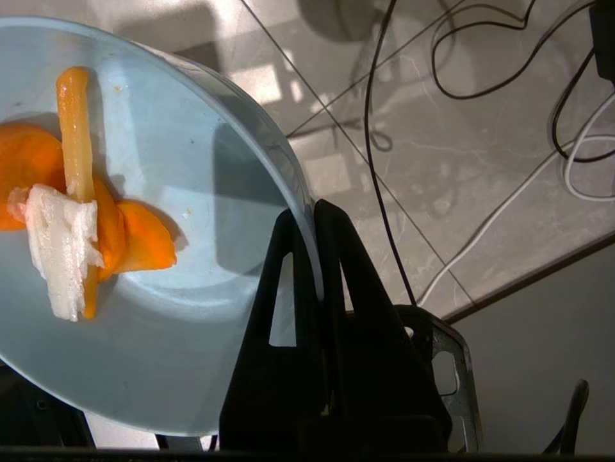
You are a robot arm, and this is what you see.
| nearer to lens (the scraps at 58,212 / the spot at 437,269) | scraps at 58,212 |
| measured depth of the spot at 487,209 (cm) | 80.0 |
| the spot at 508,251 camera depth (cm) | 86.0 |
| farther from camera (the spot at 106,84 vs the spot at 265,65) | spot at 265,65 |
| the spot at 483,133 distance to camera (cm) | 71.4 |
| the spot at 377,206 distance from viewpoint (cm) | 78.2 |
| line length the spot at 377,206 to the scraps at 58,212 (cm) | 69.5 |
